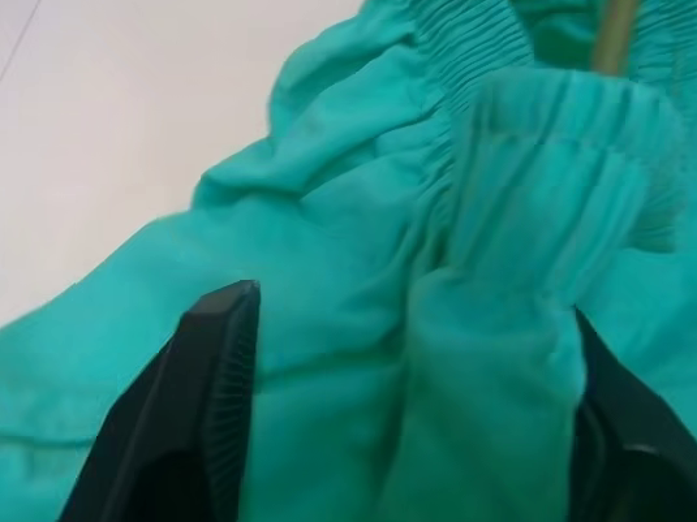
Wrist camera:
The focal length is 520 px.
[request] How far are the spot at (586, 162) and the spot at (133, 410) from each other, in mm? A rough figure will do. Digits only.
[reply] 66
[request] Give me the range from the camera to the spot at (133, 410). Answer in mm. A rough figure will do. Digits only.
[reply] 66
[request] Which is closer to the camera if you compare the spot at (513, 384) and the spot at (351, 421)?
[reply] spot at (513, 384)
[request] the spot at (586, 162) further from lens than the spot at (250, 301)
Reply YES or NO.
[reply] NO
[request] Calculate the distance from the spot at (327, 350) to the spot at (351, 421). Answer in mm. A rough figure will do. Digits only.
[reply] 14
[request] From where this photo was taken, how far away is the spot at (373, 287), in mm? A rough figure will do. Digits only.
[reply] 102
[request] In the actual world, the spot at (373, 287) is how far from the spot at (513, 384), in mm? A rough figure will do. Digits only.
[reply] 43
